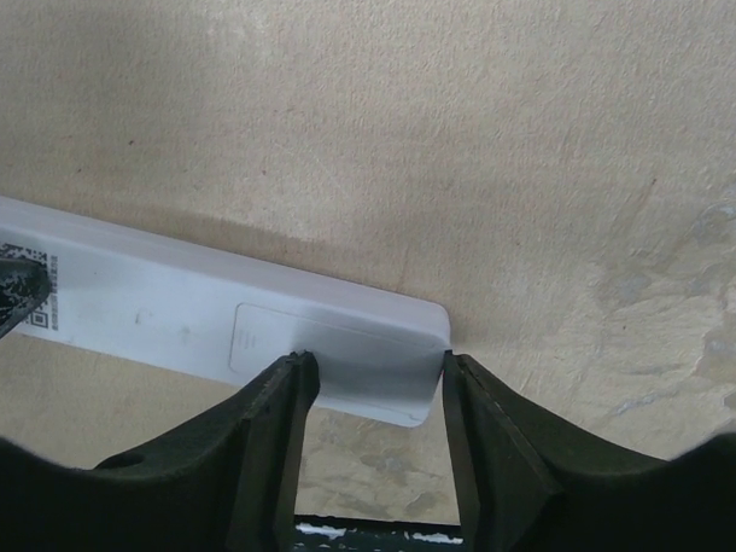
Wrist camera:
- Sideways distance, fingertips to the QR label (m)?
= left 0.103
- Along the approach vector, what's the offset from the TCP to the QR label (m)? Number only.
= 0.022
